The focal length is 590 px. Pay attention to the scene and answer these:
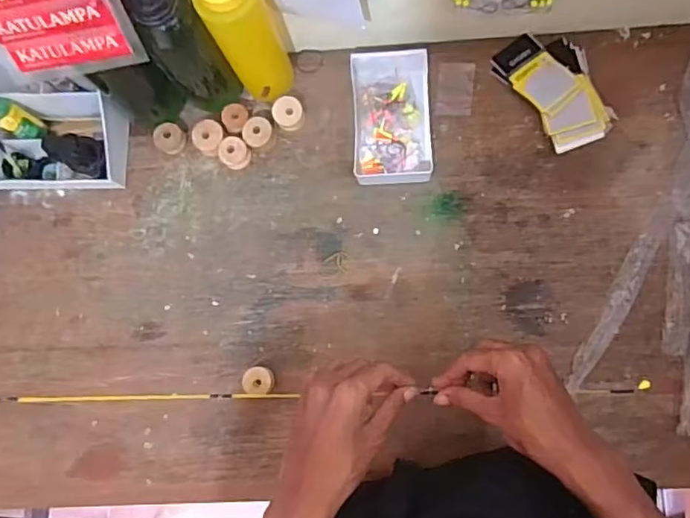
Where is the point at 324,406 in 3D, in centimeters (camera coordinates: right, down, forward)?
(-1.6, 11.5, 45.9)

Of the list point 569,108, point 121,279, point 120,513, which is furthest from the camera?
point 120,513

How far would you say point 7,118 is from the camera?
2.160 ft

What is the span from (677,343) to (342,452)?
0.376 m

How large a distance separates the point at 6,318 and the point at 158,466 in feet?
0.796

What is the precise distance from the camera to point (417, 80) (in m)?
0.650

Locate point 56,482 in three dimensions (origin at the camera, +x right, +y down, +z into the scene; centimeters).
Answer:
(-31.5, 24.5, 65.5)

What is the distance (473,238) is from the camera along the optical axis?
2.089ft

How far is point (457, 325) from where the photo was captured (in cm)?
62.2

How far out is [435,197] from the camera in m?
0.647

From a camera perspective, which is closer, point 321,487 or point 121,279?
point 321,487

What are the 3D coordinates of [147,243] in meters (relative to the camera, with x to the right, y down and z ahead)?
(-0.221, -0.017, 0.675)

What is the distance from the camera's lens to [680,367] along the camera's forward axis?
584mm

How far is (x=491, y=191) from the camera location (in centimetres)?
64.0

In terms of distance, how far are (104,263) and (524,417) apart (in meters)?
0.484

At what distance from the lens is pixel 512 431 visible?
1.495 feet

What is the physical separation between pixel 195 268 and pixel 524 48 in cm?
43.9

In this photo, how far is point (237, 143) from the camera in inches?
25.82

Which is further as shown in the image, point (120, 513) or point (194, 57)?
point (120, 513)

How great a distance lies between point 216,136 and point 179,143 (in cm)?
4.6

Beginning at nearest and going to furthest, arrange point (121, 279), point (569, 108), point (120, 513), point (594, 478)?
point (594, 478) < point (569, 108) < point (121, 279) < point (120, 513)

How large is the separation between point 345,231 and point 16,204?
0.380 metres

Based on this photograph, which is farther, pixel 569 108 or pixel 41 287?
pixel 41 287
